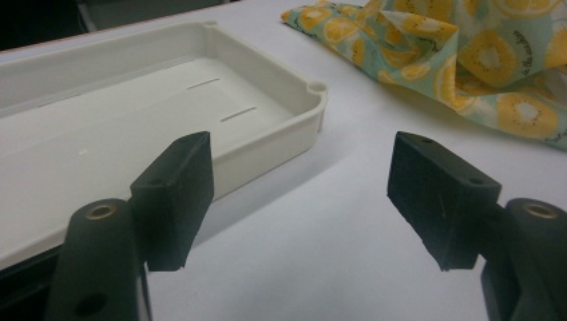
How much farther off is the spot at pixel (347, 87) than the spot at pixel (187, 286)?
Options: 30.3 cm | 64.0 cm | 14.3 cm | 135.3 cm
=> 14.3 cm
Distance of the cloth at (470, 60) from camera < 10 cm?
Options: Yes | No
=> No
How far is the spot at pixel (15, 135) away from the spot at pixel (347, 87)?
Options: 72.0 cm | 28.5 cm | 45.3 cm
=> 28.5 cm
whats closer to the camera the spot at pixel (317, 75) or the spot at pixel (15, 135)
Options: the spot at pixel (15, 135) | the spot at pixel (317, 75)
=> the spot at pixel (15, 135)
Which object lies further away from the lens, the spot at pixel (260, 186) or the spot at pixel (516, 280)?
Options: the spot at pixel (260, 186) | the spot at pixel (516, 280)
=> the spot at pixel (260, 186)
